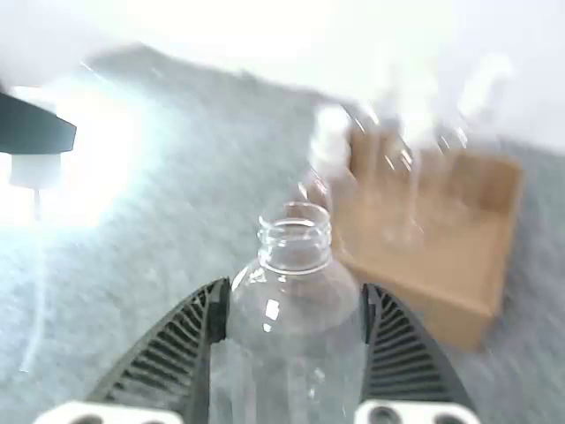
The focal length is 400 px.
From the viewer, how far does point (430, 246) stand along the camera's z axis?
1.116ft

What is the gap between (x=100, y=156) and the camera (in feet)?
1.537

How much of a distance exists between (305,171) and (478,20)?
0.218 metres

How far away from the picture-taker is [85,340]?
30.2cm

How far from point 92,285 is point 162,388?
0.294 metres

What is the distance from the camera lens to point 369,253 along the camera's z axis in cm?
34.1

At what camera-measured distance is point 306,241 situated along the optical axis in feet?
0.381

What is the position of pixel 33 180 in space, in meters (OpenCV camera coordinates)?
(-0.120, -0.015, 0.186)

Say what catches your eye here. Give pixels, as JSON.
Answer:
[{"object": "clear bottle", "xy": [296, 309]}]

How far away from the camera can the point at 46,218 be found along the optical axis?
15.81 inches

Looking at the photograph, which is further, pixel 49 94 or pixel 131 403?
pixel 49 94

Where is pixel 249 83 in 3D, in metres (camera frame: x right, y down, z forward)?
(-0.059, -0.182, 0.560)

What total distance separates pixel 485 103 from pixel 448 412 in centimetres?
42.8

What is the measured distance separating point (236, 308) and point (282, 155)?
0.333m

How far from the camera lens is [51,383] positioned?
281 millimetres

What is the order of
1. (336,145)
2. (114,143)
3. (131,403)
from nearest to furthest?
(131,403) → (336,145) → (114,143)

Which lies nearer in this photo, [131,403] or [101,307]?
[131,403]

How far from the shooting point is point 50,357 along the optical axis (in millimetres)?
295
